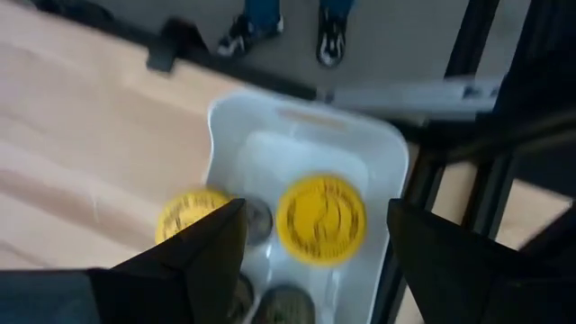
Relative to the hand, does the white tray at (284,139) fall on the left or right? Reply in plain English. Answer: To grasp the white tray at (284,139), the jaws have to slide left.
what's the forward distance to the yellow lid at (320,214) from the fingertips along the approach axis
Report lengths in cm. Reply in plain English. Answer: The along-axis distance from the fingertips to the yellow lid at (320,214) works out to 4.1 cm.
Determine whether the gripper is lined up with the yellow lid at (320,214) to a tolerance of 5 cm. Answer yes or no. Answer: yes
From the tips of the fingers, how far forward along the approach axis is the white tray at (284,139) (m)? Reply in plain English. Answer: Only counting the approach direction, the white tray at (284,139) is forward of the fingertip plane by 0.166 m.
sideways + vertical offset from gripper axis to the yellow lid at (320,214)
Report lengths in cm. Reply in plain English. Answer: The alignment correction needed for the yellow lid at (320,214) in gripper coordinates is 0.6 cm right and 2.2 cm down.
